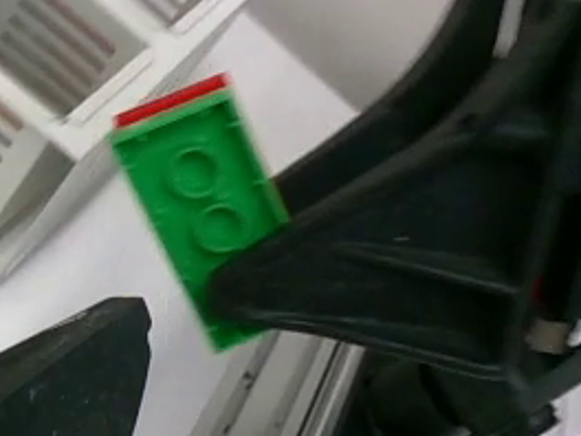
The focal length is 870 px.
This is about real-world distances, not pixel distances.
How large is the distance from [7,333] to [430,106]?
287 millimetres

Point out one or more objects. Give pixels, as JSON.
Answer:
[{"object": "white bin", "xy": [16, 71]}]

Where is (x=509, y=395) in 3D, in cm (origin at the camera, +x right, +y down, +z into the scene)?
(11.6, 9.3, 44.4)

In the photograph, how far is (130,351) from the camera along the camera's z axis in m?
0.148

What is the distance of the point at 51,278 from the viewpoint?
0.486 metres

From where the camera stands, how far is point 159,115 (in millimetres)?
215

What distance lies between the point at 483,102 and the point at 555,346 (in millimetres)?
69

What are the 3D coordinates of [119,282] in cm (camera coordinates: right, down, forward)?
(-9.5, 3.7, 51.0)

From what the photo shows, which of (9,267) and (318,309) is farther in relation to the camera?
(9,267)

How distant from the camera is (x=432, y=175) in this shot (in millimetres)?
211

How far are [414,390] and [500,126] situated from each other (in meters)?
0.339

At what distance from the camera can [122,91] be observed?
0.402m

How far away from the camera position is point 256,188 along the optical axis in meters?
0.221

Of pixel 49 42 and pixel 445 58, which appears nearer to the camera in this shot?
pixel 445 58

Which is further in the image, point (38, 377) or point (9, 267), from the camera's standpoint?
point (9, 267)

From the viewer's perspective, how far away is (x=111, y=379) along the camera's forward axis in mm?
139

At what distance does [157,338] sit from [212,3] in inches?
7.41

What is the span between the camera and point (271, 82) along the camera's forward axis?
68.8 cm
